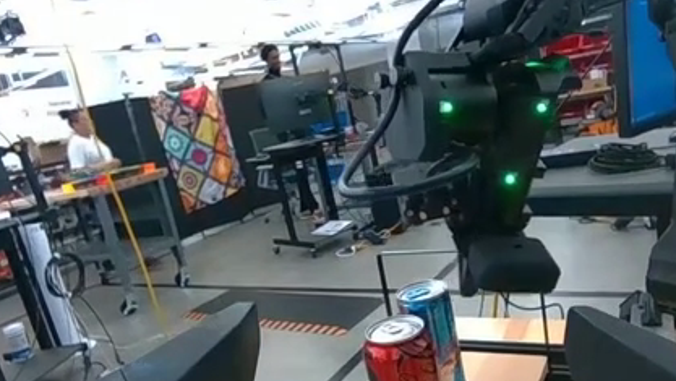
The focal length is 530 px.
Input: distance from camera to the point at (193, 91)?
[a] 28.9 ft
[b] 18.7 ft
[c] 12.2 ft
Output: b
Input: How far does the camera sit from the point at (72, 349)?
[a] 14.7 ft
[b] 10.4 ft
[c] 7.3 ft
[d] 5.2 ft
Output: b
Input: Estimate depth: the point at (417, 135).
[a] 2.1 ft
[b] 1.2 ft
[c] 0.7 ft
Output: b
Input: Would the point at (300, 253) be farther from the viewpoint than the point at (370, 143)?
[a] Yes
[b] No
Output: a
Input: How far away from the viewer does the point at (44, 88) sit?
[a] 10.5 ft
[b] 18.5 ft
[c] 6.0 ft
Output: b
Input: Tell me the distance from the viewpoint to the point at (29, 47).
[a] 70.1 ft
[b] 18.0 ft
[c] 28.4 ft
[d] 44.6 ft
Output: b
